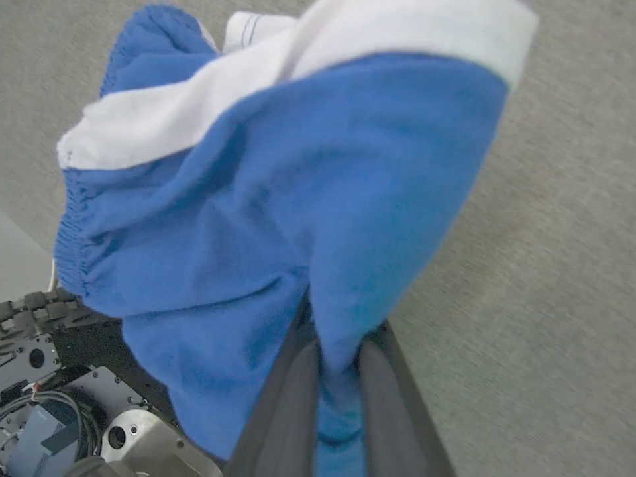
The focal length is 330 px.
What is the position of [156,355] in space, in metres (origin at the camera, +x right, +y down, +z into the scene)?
(-0.058, 0.042, 0.120)

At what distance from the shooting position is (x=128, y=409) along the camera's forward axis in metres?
0.37

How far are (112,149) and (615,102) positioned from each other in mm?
185

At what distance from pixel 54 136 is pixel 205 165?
151 millimetres

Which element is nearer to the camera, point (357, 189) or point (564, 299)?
point (357, 189)

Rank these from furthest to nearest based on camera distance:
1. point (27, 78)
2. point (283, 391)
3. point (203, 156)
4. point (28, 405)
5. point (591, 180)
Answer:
point (28, 405) → point (27, 78) → point (591, 180) → point (203, 156) → point (283, 391)

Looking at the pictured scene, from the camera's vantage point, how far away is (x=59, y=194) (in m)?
0.19

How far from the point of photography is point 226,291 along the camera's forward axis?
0.11 meters

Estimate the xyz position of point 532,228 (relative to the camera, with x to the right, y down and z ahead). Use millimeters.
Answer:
(85, -4, 123)

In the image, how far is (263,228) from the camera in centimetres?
10.2

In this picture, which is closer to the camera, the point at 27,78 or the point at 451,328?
the point at 451,328

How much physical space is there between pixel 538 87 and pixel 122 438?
1.559 ft

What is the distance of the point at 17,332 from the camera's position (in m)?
0.38

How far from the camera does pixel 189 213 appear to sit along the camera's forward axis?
0.370 feet

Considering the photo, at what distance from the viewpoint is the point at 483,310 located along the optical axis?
0.13m

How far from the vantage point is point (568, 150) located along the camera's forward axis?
4.67 inches

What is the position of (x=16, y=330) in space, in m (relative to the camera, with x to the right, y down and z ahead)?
(-0.336, 0.102, 0.374)

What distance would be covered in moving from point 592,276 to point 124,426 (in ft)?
1.45

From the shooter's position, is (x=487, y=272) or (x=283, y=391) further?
(x=487, y=272)

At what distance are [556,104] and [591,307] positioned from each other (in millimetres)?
81

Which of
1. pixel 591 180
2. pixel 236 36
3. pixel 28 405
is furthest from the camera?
pixel 28 405

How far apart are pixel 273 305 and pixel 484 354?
91 millimetres

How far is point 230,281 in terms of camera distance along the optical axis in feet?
0.36
